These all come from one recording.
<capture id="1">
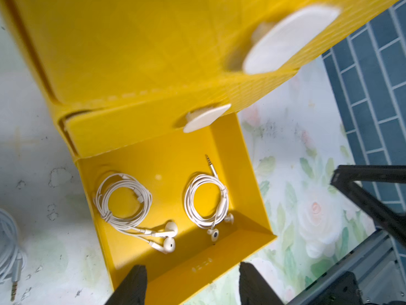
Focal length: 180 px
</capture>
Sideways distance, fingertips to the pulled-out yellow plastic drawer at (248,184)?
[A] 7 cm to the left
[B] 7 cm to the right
[B] 7 cm to the right
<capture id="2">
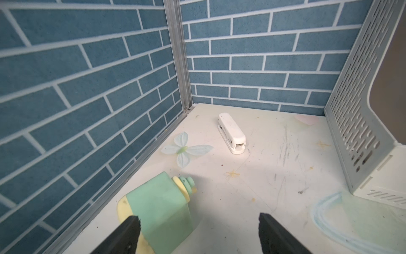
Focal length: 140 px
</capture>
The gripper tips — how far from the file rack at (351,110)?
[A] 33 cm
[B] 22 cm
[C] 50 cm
[A] 33 cm
